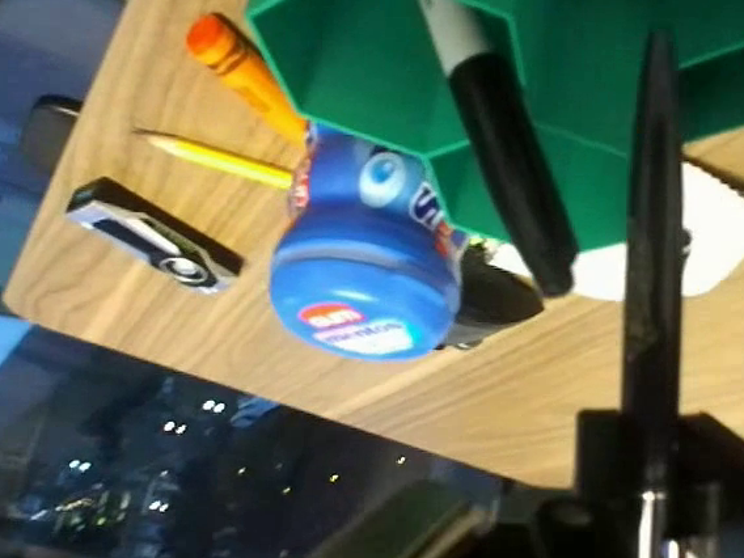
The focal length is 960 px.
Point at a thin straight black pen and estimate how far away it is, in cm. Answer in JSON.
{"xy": [654, 244], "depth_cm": 15.2}
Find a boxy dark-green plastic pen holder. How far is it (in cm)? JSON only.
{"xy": [578, 55], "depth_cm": 20.6}
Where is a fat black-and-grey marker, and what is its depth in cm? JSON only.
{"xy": [508, 165], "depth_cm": 18.8}
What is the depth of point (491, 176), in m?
0.191
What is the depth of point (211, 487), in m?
1.466
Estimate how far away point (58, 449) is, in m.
1.338
